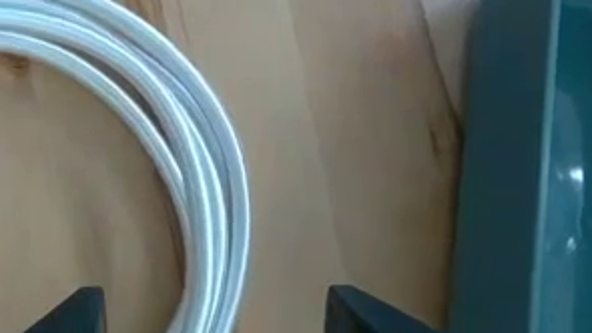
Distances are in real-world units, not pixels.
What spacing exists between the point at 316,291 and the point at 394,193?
0.045 metres

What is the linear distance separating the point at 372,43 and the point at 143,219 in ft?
0.339

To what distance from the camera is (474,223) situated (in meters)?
0.221

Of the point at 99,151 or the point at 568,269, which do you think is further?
the point at 568,269

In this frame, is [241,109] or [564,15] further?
[564,15]

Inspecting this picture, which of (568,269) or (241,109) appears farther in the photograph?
(568,269)

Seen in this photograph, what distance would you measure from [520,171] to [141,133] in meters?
0.110

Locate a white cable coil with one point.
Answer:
(193, 195)

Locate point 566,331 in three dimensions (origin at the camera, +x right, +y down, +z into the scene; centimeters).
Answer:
(9.5, 6.0, 25.0)

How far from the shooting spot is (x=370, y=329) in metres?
0.098

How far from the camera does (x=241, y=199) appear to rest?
188 mm

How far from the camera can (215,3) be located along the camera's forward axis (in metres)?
0.216

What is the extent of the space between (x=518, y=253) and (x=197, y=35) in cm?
11.5

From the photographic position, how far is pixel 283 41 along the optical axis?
224mm

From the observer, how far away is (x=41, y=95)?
0.185 m

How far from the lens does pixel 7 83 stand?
0.181m

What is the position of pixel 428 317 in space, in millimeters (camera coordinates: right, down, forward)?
(43, 51, 227)

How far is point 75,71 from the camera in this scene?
0.592ft
